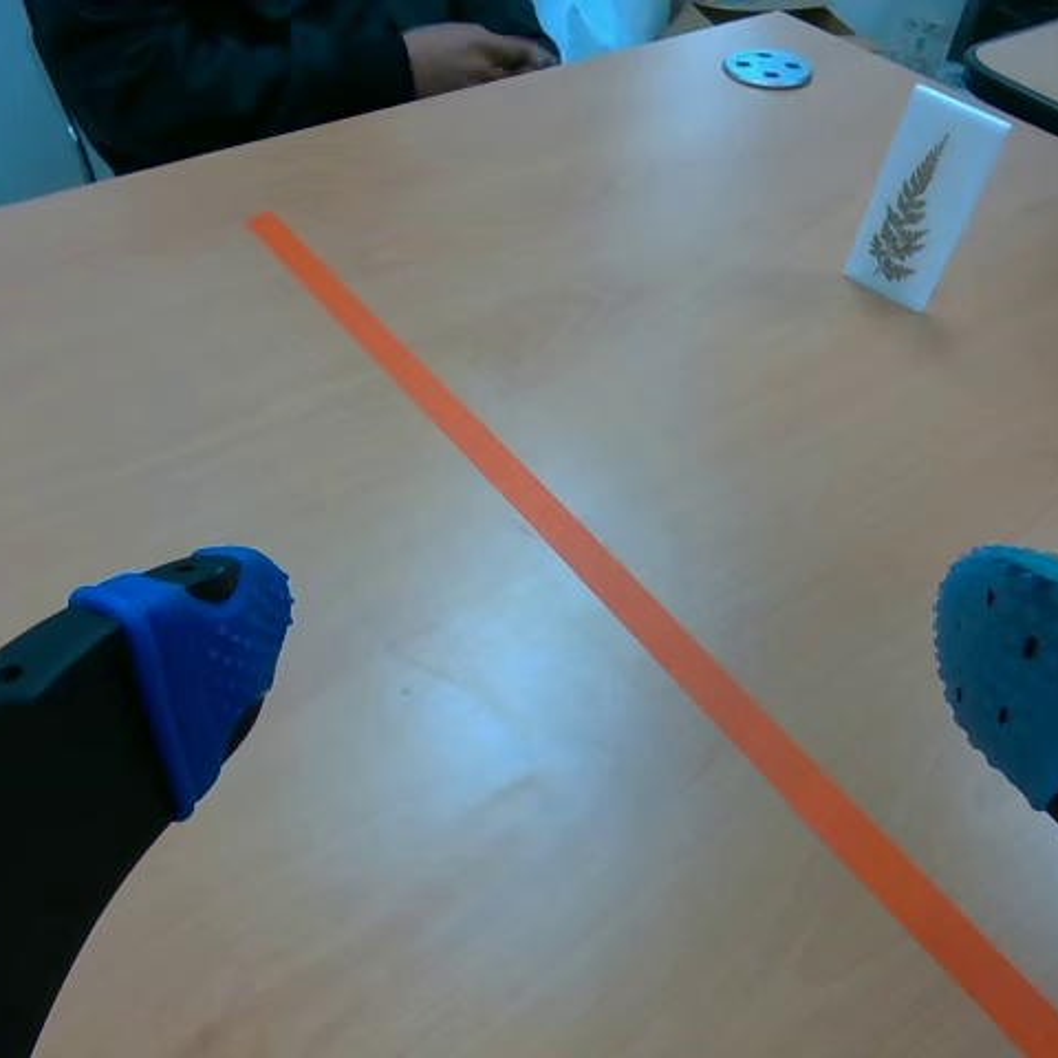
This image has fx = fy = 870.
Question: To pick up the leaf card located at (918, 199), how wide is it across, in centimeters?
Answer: Around 5.6 cm across.

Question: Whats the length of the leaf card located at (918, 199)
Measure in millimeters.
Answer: Looks like 115 mm.

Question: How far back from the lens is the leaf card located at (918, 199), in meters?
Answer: 0.487 m.

